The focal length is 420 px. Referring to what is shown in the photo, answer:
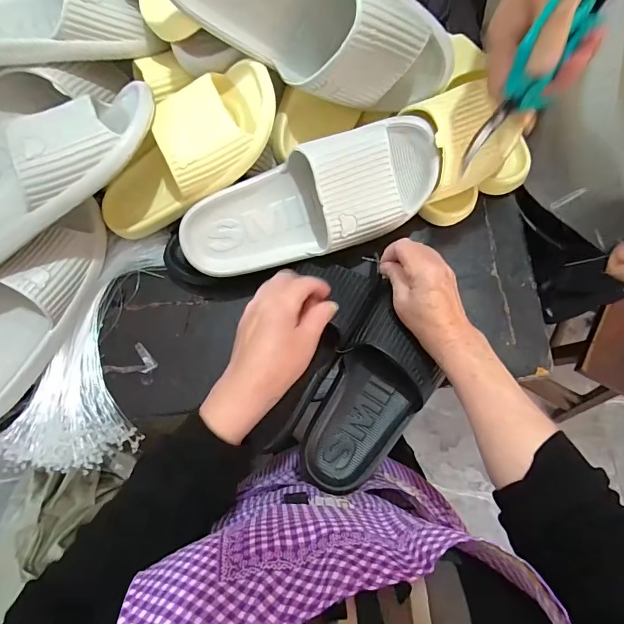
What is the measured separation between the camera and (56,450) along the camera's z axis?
454mm

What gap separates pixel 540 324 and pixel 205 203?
40.7 centimetres

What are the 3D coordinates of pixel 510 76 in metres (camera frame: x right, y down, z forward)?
(0.154, -0.183, 0.323)

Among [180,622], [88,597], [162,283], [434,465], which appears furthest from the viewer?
[434,465]

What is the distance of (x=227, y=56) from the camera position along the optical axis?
1.416 feet

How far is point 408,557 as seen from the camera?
215 millimetres

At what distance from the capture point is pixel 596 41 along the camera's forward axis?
31.2 cm

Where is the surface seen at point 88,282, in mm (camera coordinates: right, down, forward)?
(-265, -35, 492)

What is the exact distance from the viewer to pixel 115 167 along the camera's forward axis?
39.7cm

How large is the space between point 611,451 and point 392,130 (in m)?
1.413

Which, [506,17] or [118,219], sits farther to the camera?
[118,219]

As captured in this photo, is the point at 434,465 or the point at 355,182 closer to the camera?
the point at 355,182

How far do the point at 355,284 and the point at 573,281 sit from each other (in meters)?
0.627

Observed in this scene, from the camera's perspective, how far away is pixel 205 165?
0.415 m

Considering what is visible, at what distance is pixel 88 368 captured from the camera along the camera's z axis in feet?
1.599

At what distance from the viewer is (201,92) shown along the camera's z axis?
413mm

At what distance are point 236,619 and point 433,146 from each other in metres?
0.420

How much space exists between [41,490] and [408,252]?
1094mm

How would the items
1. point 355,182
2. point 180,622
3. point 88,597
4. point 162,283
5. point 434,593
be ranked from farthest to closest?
point 162,283
point 355,182
point 88,597
point 434,593
point 180,622

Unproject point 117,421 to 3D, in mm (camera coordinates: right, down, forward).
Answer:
(-225, 126, 479)

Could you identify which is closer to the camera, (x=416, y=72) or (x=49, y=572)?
(x=49, y=572)

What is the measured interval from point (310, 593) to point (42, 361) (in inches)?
16.53

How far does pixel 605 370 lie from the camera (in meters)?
1.005
